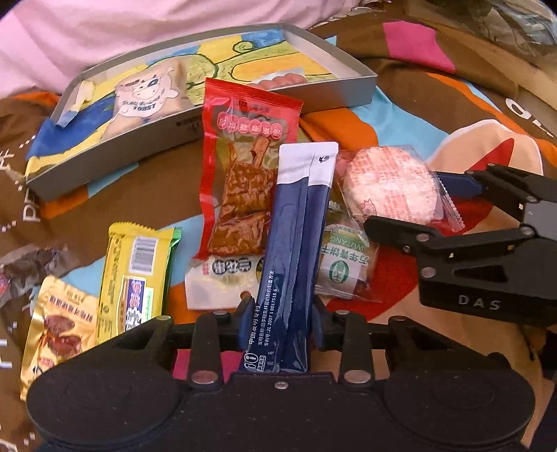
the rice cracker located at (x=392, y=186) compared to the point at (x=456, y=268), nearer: The point at (x=456, y=268).
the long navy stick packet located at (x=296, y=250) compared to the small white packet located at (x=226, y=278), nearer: The long navy stick packet.
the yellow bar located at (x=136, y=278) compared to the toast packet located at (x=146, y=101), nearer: The yellow bar.
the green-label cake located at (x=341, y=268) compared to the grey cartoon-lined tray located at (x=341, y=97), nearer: The green-label cake.
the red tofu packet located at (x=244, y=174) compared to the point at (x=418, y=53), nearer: The red tofu packet located at (x=244, y=174).
